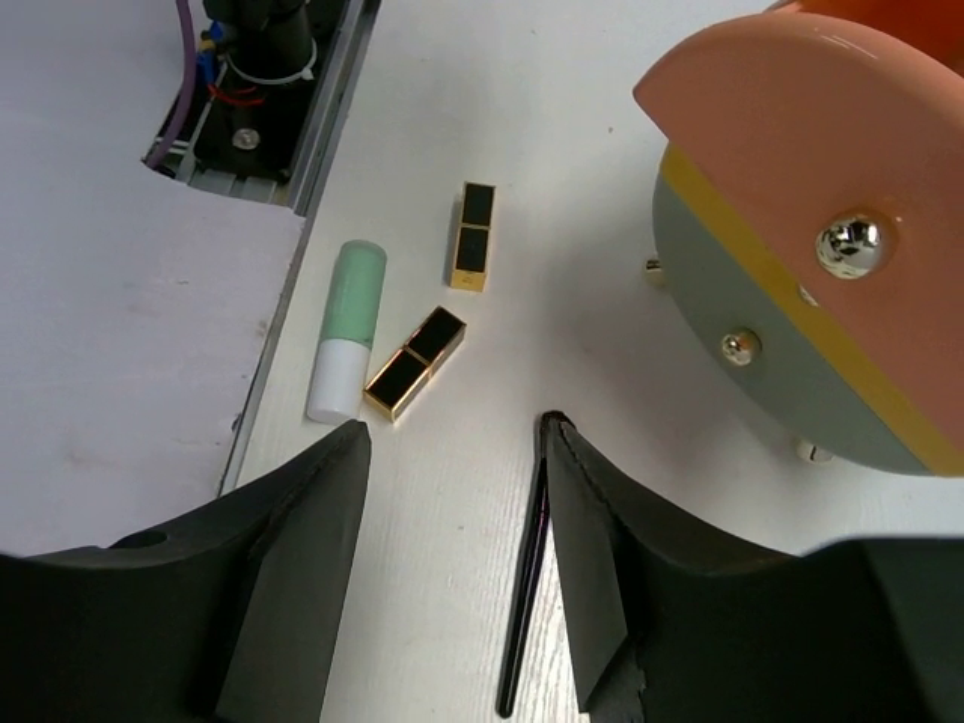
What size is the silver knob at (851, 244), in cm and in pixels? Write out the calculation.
Real size ≈ 2.0 cm
Edge pixels: (851, 217), (851, 279)
Size in the image = 279 - 217 = 62 px
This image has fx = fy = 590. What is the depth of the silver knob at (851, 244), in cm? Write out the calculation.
Depth = focal length × real size / size in the image = 590 × 2.0 / 62 = 19.0 cm
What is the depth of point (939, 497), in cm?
38.6
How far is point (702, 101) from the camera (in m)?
0.221
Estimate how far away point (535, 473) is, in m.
0.364
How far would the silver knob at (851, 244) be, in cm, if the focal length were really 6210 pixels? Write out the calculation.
Depth = focal length × real size / size in the image = 6210 × 2.0 / 62 = 200.3 cm
